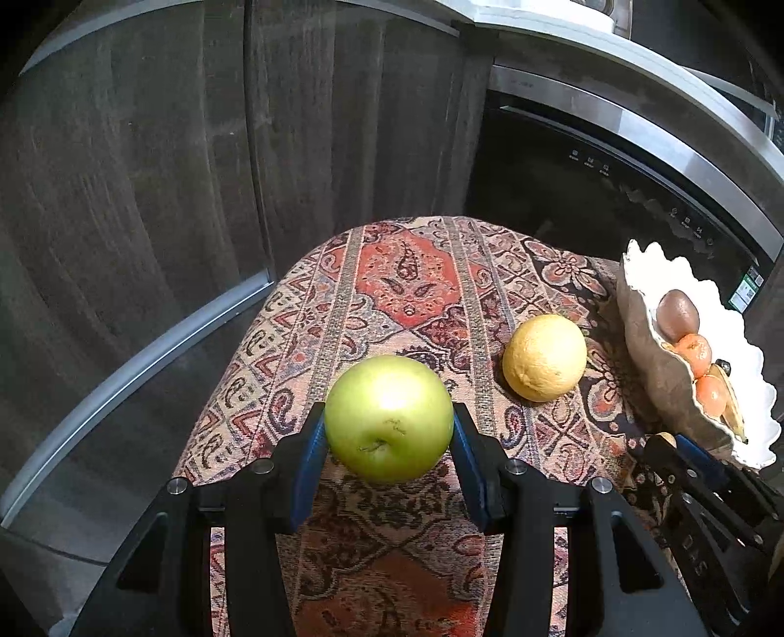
> Of the lemon seen at <545, 355> or the apple seen at <387, 412>, which would a left-moving sweep hit last?
The apple.
> If the lemon seen at <545, 355> and the apple seen at <387, 412> swapped places, would the lemon seen at <545, 355> end up farther left in the picture?
Yes.
